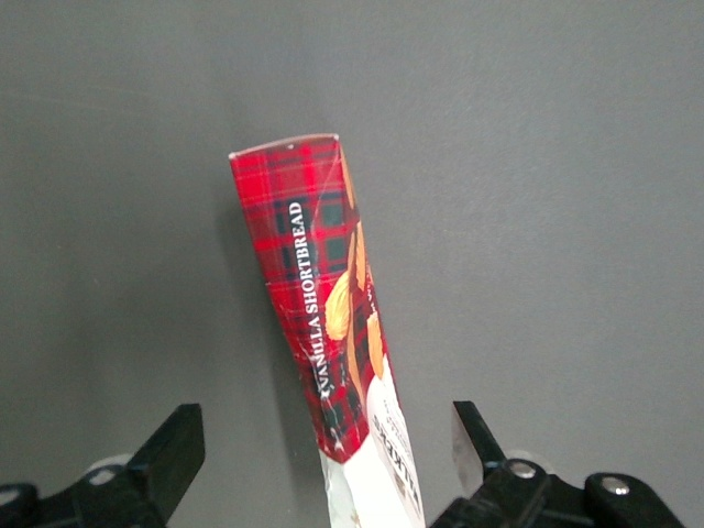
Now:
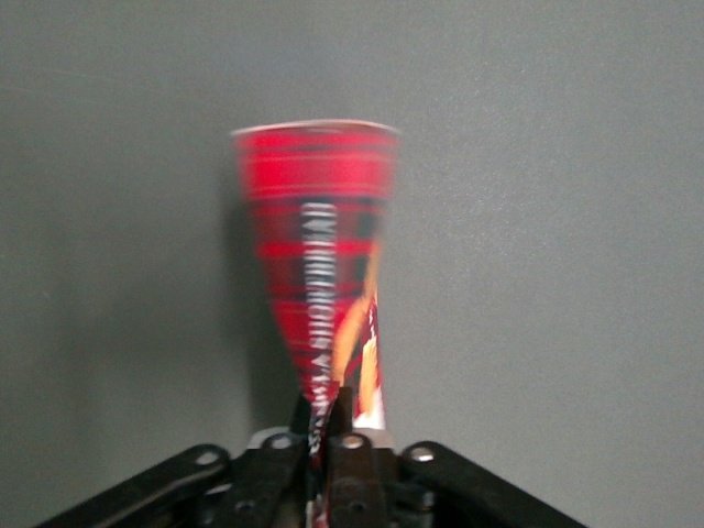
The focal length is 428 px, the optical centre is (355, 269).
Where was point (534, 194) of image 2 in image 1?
[519, 196]
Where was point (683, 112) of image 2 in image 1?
[650, 125]
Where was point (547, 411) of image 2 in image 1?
[529, 386]
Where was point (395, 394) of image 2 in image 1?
[396, 369]
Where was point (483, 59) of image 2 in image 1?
[475, 79]
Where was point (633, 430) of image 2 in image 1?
[605, 403]
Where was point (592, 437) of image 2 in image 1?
[569, 409]
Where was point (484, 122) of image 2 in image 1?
[476, 133]
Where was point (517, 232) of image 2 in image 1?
[504, 229]
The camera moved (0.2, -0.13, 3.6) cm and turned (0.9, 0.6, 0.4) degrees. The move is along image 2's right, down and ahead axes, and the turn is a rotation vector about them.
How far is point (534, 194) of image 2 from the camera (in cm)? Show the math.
Same point in image 1: (519, 196)
Lens distortion: small
Corrected for the turn = (519, 196) rotated by (-0.9, -0.6, -0.4) degrees = (513, 202)
Shift in x = 513 - 534 = -21 px
Pixels from centre = 513 - 355 = 158 px
Depth = (focal length * move right - pixels from centre * move ahead) / shift = (428 * 0.2 - 158 * 3.6) / (-21) = (85.6 - 568.8) / (-21) = -483.2 / (-21) = 23.0 cm
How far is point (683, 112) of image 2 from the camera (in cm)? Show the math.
Same point in image 1: (650, 125)
Lens distortion: small
Corrected for the turn = (650, 125) rotated by (-0.9, -0.6, -0.4) degrees = (641, 131)
Shift in x = 641 - 683 = -42 px
Pixels from centre = 641 - 355 = 286 px
Depth = (focal length * move right - pixels from centre * move ahead) / shift = (428 * 0.2 - 286 * 3.6) / (-42) = (85.6 - 1029.6) / (-42) = -944 / (-42) = 22.5 cm
